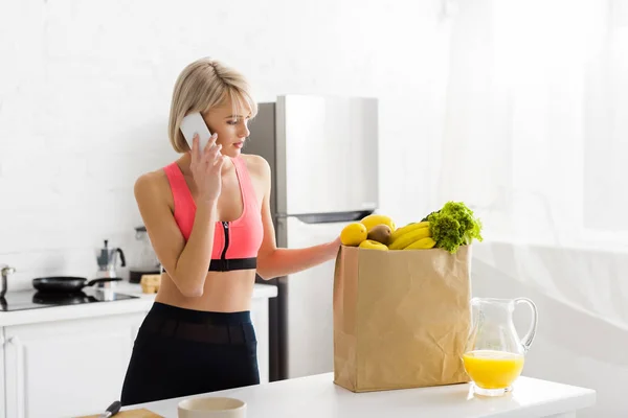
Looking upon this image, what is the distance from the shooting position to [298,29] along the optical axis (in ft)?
14.0

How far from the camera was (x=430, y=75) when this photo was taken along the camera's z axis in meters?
4.77

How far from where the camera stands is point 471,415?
1620 millimetres

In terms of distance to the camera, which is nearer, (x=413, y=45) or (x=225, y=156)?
(x=225, y=156)

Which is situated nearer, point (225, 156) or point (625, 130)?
point (225, 156)

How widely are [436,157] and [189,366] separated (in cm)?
292

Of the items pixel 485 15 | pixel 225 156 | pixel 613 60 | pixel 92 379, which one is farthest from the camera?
pixel 485 15

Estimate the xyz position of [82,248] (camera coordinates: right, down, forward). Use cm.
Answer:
(-98, 17, 364)

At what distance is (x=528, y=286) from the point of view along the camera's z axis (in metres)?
3.97

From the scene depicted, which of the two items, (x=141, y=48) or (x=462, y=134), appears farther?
(x=462, y=134)

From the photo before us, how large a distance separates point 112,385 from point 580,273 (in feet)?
6.58

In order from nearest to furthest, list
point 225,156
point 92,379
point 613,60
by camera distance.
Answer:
1. point 225,156
2. point 92,379
3. point 613,60

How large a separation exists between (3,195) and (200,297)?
1.66m

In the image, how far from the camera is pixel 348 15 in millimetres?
4465

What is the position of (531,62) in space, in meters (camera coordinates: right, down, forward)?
(1.02, -0.69, 4.02)

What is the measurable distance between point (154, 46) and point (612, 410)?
99.5 inches

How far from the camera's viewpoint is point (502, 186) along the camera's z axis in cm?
416

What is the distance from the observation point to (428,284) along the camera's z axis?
5.92 feet

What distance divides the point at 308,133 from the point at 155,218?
1739 millimetres

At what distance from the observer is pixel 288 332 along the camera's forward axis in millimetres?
3713

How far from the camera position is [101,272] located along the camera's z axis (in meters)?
3.57

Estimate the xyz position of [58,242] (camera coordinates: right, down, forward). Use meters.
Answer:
(-1.07, 0.14, 3.57)

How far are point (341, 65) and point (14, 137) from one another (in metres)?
1.73
